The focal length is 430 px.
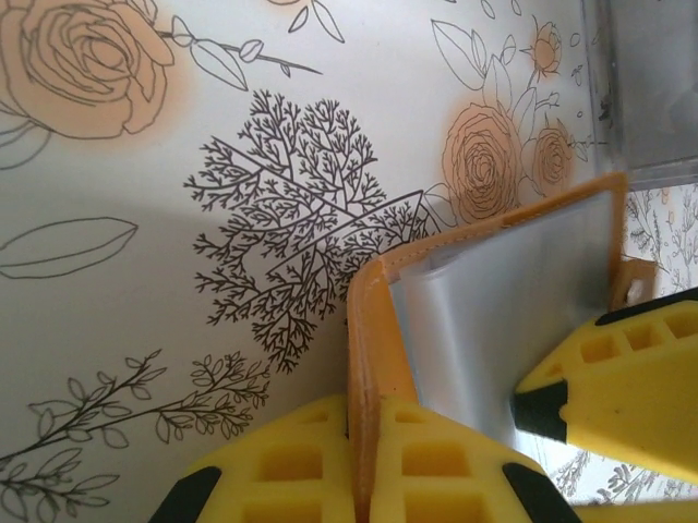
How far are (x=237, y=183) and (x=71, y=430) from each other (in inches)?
2.04

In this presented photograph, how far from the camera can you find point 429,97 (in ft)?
0.377

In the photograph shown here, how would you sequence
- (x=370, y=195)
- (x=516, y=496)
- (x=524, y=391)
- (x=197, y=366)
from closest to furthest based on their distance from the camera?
(x=516, y=496) < (x=197, y=366) < (x=370, y=195) < (x=524, y=391)

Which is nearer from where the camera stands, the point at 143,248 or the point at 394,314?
the point at 143,248

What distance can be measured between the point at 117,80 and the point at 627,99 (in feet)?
0.589

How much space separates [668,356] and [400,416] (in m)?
0.081

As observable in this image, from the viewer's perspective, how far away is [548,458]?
6.56 inches

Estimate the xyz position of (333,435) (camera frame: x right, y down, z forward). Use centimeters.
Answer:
(-0.3, 3.0, 7.3)

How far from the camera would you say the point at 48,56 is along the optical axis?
65mm

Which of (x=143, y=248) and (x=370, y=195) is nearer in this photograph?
(x=143, y=248)

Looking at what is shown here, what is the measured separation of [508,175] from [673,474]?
0.334ft

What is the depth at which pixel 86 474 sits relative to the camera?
0.235 feet

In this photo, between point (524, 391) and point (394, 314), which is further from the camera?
point (524, 391)

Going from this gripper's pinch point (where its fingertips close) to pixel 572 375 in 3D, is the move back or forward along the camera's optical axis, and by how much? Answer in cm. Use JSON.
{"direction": "forward", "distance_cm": 2.8}

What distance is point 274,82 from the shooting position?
0.287 feet

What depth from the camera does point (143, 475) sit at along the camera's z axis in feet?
0.253

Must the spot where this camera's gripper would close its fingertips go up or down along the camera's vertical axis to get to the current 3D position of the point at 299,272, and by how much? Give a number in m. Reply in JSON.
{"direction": "up", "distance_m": 0.032}

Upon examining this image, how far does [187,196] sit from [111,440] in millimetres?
45

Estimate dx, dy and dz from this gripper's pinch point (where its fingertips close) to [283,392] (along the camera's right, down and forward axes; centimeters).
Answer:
(-1.7, -0.5, 0.0)

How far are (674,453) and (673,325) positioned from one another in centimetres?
3.6

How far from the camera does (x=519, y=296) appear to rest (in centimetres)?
12.5

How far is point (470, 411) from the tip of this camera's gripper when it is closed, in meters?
0.035

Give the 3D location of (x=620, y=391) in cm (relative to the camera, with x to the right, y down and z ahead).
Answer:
(7.5, 3.6, 11.8)

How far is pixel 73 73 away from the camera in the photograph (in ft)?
0.219

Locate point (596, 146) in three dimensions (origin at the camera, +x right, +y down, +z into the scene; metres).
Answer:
(0.101, -0.048, 0.175)

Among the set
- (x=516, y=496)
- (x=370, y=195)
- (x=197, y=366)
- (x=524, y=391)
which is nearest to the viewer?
(x=516, y=496)

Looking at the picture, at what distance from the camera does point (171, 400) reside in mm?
79
